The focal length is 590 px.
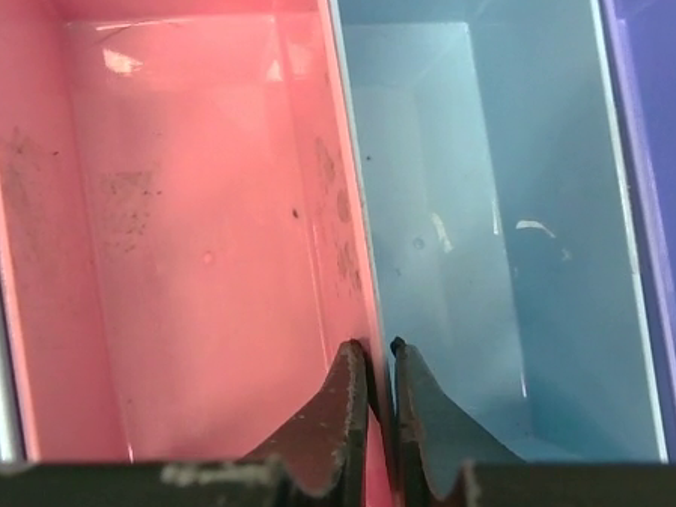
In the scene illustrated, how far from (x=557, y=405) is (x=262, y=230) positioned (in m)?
0.121

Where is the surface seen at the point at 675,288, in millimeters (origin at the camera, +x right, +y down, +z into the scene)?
(142, 14, 235)

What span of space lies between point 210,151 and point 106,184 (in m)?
0.035

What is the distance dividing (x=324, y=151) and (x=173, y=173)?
0.063 meters

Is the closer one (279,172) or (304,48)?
(304,48)

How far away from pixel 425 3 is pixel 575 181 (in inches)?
3.50

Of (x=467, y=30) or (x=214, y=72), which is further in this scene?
(x=467, y=30)

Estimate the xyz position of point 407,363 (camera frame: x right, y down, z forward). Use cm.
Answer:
(1.5, 2.3, 12.3)

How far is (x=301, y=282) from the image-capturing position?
0.204 m

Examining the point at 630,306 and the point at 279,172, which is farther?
the point at 279,172

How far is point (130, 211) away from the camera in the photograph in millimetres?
200

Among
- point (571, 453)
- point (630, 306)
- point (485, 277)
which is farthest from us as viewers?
point (485, 277)

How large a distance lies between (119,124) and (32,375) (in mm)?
98

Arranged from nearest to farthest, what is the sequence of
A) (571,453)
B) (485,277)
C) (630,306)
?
(630,306)
(571,453)
(485,277)

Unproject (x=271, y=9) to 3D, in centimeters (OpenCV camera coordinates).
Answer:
(-2.2, -8.4, 20.8)

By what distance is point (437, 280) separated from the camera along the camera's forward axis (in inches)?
8.52

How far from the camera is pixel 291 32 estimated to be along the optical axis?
0.200 meters

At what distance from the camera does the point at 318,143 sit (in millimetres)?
176

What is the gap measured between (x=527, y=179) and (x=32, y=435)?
166 mm

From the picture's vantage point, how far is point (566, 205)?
0.619ft

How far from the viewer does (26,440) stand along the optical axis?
0.422 feet

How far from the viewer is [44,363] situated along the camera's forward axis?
0.140 meters

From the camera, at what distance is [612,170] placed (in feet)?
0.553
